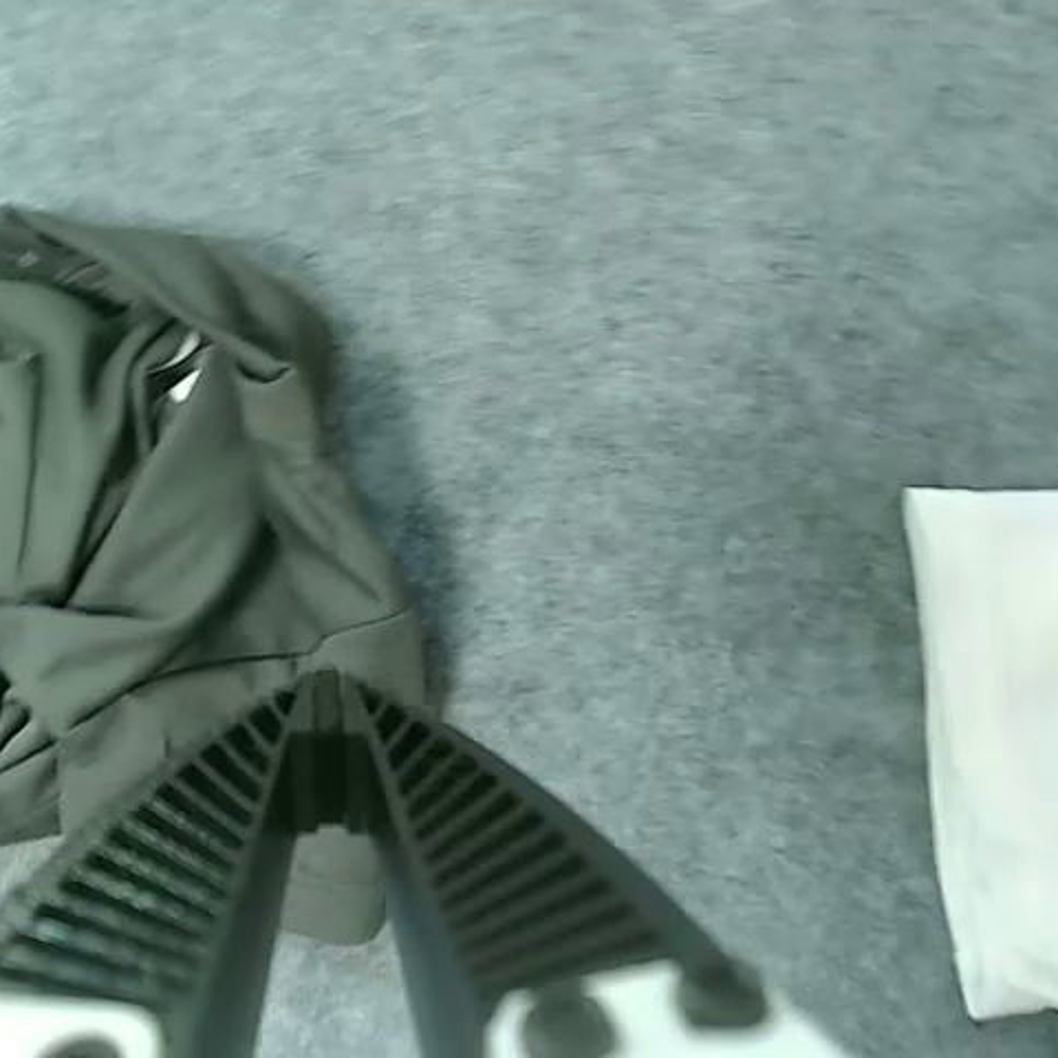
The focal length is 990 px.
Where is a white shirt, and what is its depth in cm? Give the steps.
Location: (1019, 752)
Edges: (1006, 492), (1006, 1015)
Span in pixels = 1015 - 492 = 523 px
True span ≈ 14.5 cm
Depth = focal length × true span / span in pixels = 990 × 14.5 / 523 = 27.4 cm
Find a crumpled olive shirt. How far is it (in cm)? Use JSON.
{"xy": [98, 532], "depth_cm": 29.2}
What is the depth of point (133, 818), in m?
0.101
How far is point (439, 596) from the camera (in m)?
0.309
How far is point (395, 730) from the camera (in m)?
0.122
